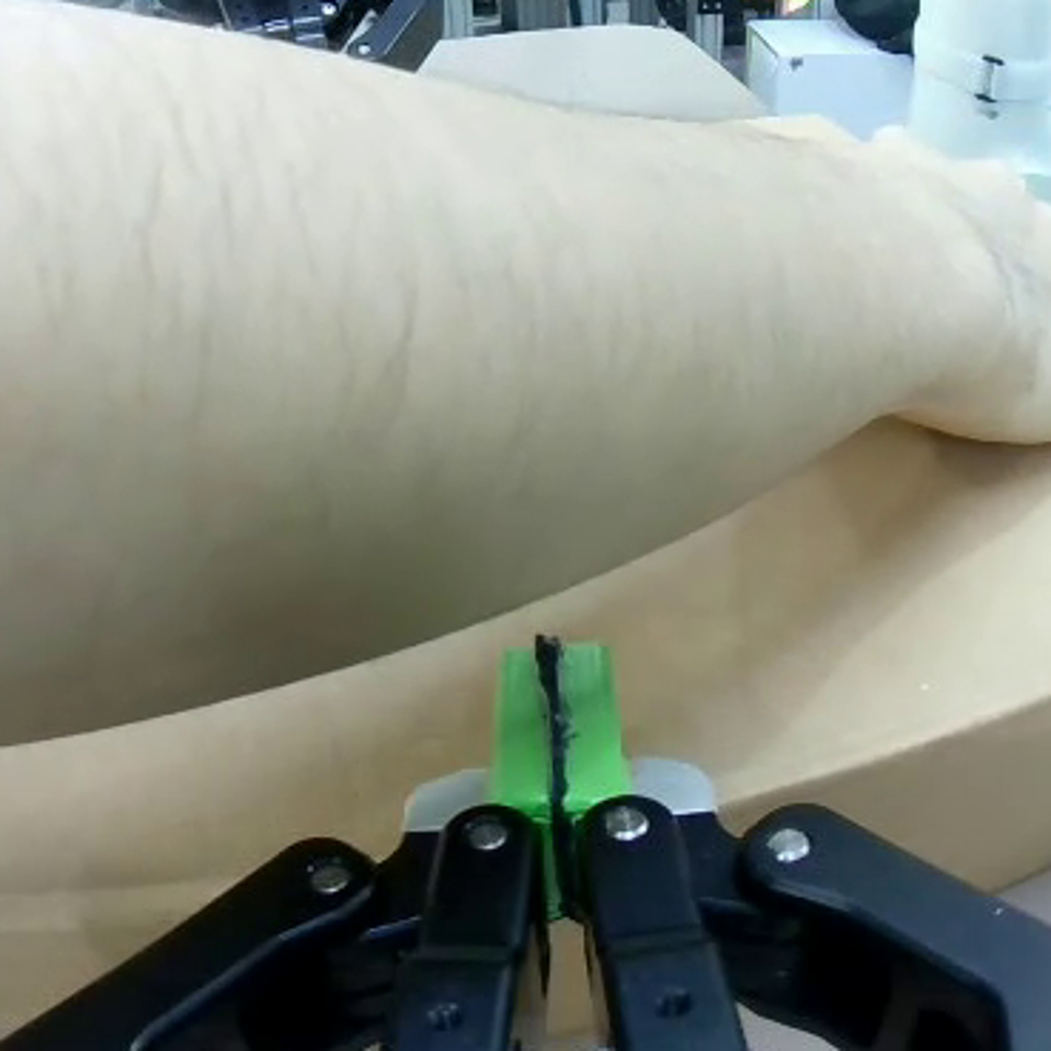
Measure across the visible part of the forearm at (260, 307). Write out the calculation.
Actual size ≈ 7.5 cm
Endpoints: (260, 44), (260, 685)
Size in the image = 685 - 44 = 641 px
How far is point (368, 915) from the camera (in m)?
0.096
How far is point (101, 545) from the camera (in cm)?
9.5
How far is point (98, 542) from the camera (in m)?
0.094
